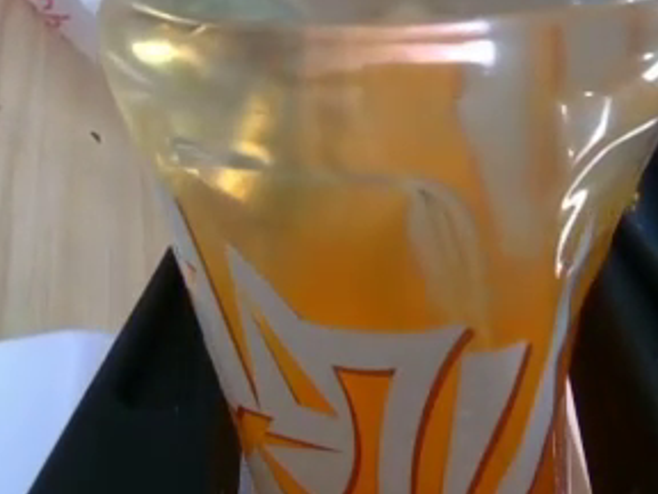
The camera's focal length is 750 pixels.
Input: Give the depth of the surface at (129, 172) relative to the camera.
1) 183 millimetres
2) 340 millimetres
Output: 2
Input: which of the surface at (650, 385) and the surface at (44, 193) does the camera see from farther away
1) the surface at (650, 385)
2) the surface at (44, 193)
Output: 2
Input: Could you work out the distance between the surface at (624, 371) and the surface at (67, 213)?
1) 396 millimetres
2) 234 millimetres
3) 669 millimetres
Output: 2
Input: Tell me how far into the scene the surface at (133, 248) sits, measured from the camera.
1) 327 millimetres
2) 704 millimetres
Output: 1
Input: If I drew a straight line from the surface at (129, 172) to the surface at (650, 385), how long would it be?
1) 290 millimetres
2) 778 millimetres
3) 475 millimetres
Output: 1
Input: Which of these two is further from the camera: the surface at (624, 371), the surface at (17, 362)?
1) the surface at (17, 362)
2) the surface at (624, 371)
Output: 1
